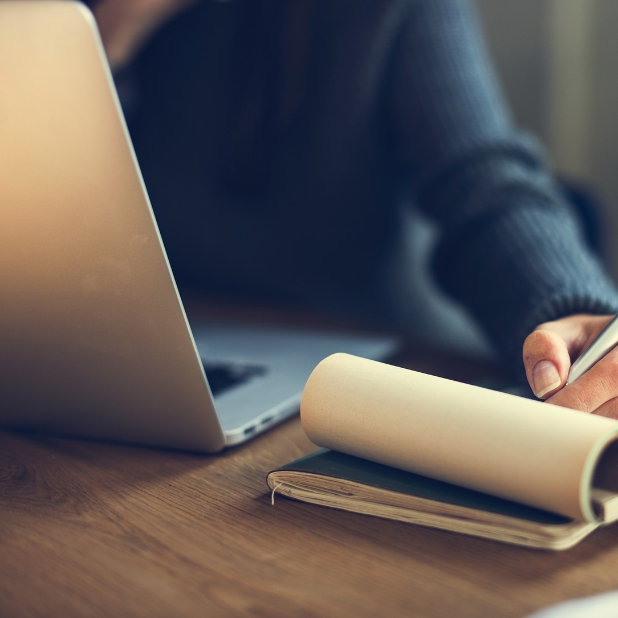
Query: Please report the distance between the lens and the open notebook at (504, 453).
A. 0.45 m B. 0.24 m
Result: A.
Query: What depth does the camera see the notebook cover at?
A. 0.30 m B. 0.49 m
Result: B.
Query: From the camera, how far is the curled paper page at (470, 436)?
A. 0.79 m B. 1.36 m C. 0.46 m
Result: C.
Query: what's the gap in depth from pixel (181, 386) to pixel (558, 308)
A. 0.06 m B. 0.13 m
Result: B.
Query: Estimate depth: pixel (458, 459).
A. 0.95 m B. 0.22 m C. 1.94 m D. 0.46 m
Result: D.
